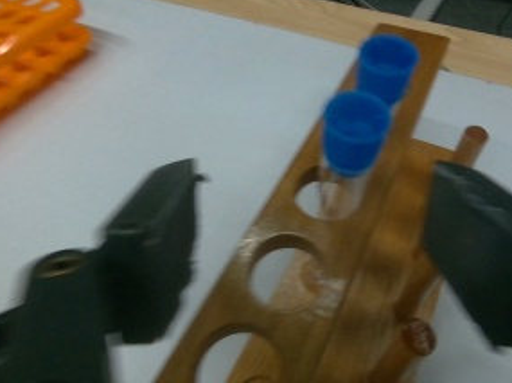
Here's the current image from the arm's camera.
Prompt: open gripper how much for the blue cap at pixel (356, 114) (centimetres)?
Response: It's about 1.4 centimeters across.

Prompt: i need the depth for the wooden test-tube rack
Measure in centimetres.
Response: The camera is 17.4 centimeters from the wooden test-tube rack.

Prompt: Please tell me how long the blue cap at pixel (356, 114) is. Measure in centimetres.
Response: 2.1 centimeters or so.

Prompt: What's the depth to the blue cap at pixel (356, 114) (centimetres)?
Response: The camera is 9.6 centimeters from the blue cap at pixel (356, 114).

